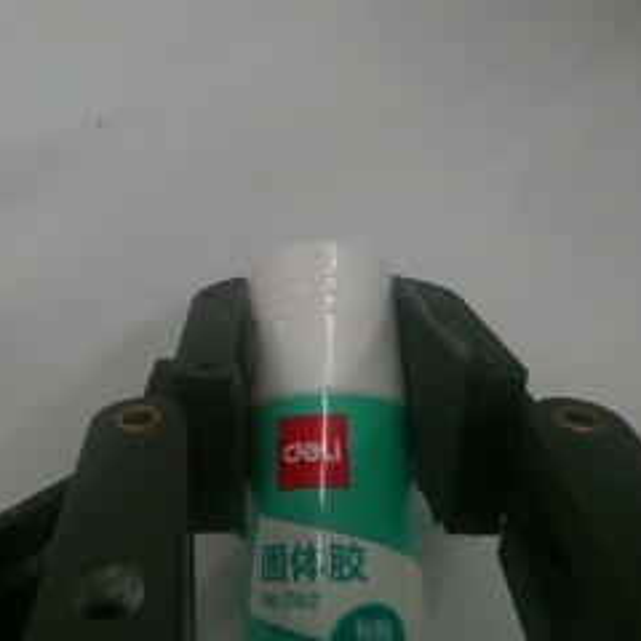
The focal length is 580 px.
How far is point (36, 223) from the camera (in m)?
0.13
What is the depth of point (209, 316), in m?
0.09
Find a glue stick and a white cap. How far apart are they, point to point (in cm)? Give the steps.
Glue stick: at (335, 538), depth ≈ 6.8 cm
White cap: at (327, 340), depth ≈ 8.0 cm
Difference in the image plane ≈ 2.3 cm
Depth difference = 8.0 − 6.8 = 1.2 cm
Total distance = √(difference in the image plane² + depth difference²) = √(2.3² + 1.2²) = 2.6 cm
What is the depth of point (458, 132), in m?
0.15
